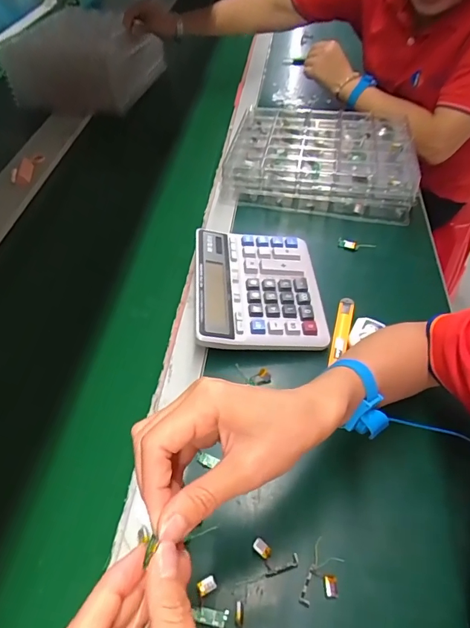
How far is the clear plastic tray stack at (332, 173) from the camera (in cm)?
72.6
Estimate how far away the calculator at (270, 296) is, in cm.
53.4
